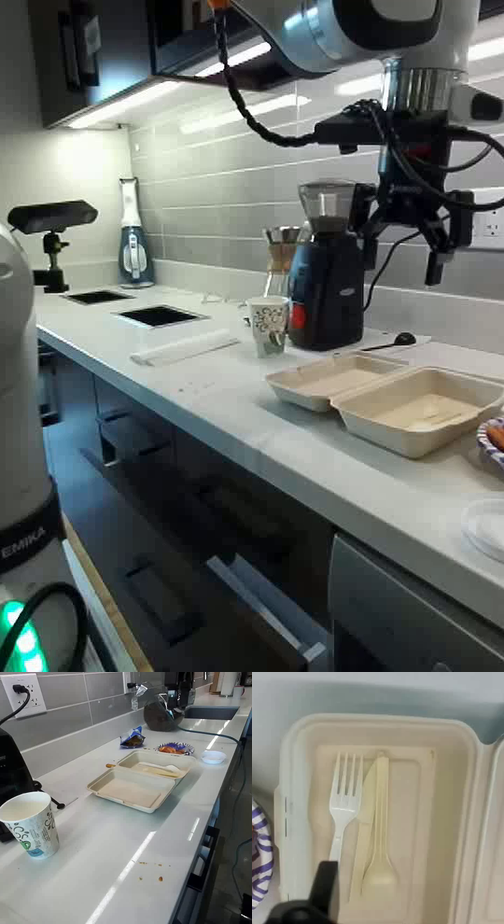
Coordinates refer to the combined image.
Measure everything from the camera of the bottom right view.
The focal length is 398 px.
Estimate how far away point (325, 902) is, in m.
0.126
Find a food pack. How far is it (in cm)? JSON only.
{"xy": [480, 831], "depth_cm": 34.0}
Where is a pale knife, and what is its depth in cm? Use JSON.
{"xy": [361, 855], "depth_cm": 37.4}
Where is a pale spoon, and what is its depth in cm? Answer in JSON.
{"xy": [380, 874], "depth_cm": 38.3}
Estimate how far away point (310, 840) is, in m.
0.365
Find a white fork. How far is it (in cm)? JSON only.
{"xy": [346, 798], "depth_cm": 35.4}
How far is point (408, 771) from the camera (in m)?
0.353
